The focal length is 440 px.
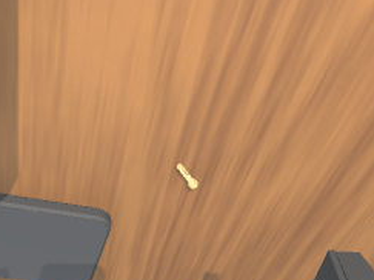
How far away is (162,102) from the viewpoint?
19.3cm

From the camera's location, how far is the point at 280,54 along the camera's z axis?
184mm

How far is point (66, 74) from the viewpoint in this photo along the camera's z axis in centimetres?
17.7

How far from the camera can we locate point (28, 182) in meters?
0.217
